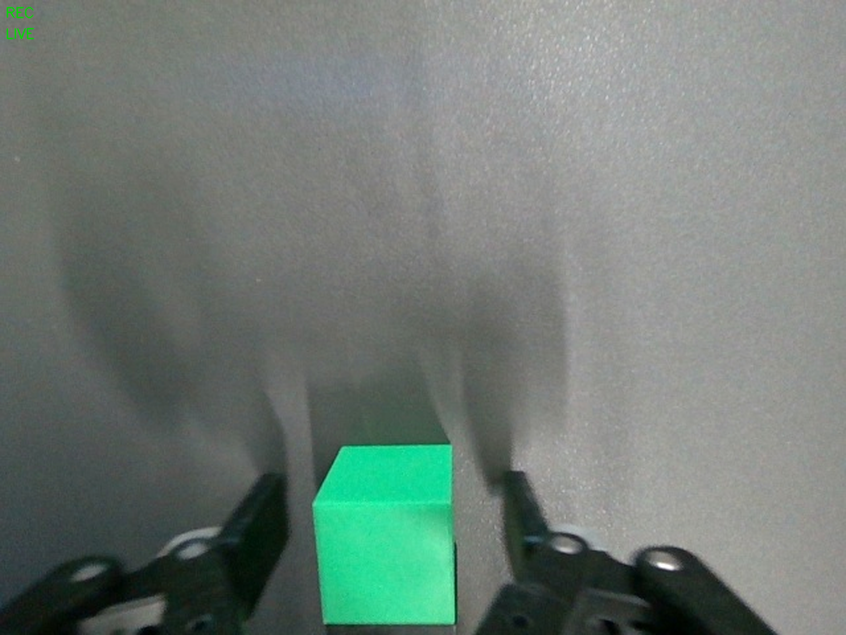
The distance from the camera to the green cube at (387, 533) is 13 cm.
